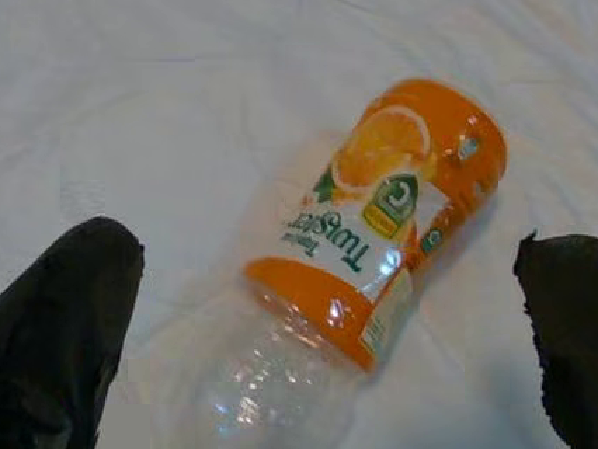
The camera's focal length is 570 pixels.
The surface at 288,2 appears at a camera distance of 30 cm.
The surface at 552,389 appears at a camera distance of 9 cm.
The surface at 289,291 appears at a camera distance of 18 cm.
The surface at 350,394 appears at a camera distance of 20 cm.
